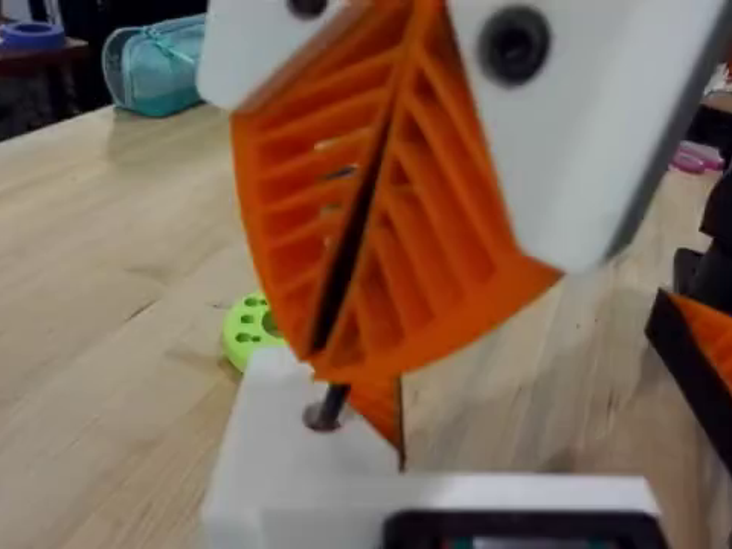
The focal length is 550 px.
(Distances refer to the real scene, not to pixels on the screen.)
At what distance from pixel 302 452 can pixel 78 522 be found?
0.196 meters

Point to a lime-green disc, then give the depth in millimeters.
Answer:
[249,331], 376 millimeters

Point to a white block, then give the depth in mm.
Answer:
[307,456], 150 mm

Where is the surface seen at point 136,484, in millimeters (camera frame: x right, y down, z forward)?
(-122, 112, 301)

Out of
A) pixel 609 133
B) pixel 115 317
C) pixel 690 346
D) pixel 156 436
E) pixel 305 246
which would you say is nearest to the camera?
pixel 609 133

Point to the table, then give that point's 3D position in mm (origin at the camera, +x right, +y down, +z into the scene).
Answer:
(49, 305), at (-226, 23, 411)

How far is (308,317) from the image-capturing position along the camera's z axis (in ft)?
0.451

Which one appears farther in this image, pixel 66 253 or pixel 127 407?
pixel 66 253

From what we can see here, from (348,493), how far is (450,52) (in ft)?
0.302

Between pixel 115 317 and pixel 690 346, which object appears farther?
pixel 115 317

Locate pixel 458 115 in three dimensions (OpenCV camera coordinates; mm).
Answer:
(17, -30, 103)

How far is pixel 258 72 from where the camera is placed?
124mm

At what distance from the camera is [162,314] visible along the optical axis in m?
0.414

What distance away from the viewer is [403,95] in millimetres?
111

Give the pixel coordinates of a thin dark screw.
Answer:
(327,410)

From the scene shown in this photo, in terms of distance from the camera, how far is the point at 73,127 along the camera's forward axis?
26.43 inches

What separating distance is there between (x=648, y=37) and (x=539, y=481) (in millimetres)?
74

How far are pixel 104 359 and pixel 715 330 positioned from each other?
1.146 ft

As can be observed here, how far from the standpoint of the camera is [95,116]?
2.310 feet

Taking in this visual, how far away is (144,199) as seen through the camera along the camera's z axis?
548 millimetres

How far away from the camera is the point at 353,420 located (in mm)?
161
